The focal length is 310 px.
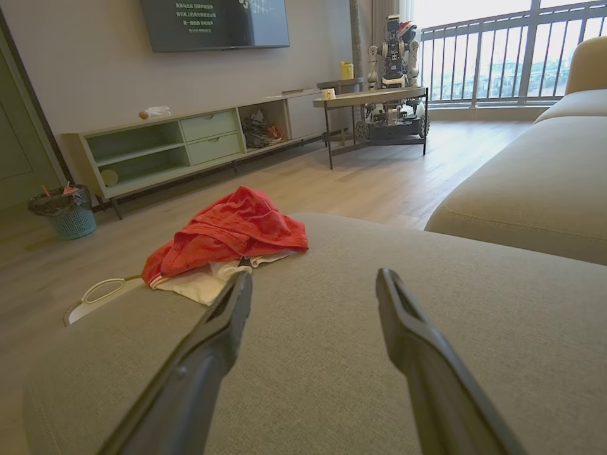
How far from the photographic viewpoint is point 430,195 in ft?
5.309

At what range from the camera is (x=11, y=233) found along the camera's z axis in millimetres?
1981

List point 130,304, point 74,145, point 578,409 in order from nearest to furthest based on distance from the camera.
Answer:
point 578,409, point 130,304, point 74,145

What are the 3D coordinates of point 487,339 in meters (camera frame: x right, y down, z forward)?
(0.151, 0.092, 0.254)

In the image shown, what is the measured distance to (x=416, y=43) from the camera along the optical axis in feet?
8.763

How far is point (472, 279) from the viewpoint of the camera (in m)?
0.331

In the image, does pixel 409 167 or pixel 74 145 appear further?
pixel 409 167

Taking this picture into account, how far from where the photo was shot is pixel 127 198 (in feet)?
7.500

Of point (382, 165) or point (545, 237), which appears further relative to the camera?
point (382, 165)

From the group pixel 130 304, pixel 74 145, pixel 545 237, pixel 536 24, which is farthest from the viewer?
pixel 536 24

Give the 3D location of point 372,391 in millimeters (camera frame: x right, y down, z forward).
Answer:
(51, 121, 230)

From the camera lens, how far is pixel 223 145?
2.352m

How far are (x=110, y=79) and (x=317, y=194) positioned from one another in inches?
58.01

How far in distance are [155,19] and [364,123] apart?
182.1cm

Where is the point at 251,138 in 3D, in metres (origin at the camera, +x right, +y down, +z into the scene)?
(-0.427, -0.733, 2.617)

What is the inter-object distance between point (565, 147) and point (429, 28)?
3403 millimetres

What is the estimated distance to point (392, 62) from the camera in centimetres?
269.4

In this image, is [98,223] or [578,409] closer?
[578,409]

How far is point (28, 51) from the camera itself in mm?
1641

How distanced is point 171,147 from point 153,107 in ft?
0.940

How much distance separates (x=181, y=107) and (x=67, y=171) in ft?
2.792

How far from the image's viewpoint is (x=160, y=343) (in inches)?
12.78

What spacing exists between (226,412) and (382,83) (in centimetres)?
299.1
